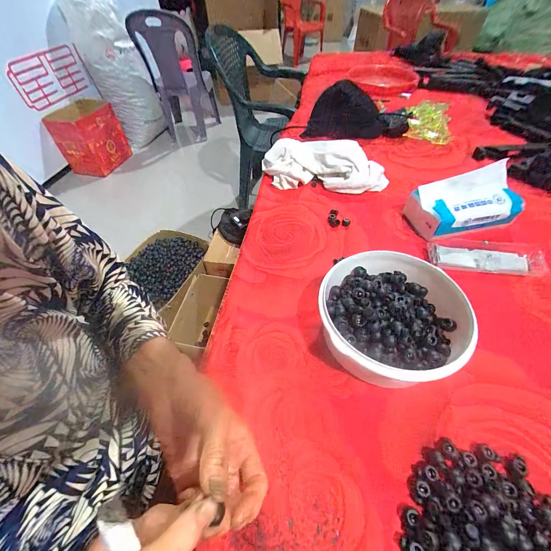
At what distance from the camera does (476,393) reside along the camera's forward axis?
0.970 feet

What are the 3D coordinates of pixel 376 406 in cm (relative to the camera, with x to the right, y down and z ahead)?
(11.4, 14.8, 29.5)

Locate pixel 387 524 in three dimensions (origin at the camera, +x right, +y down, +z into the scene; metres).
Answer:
(0.100, 0.223, 0.233)

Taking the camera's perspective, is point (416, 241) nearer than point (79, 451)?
No

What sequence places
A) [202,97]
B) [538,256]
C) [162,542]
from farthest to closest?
[202,97] > [538,256] > [162,542]

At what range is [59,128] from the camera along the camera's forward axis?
1.354m

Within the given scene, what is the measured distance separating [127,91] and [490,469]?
2.117 m

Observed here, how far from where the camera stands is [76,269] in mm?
267

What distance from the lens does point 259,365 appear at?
325 mm

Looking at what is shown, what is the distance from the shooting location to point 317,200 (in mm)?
536

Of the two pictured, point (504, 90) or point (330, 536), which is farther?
point (504, 90)

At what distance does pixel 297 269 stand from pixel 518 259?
33.4 cm

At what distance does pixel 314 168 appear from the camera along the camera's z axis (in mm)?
559

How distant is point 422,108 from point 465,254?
0.561 metres

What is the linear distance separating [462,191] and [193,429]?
1.662 feet

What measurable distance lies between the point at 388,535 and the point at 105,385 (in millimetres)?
314

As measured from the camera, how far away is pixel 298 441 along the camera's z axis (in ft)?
0.908

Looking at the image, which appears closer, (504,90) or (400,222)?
(400,222)

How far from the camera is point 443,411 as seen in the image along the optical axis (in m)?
0.286

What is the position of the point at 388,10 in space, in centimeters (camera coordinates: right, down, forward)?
(55.8, -131.1, 128.8)

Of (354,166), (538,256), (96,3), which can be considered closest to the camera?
(538,256)

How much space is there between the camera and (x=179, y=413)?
0.229 metres

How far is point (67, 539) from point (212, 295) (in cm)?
65.2
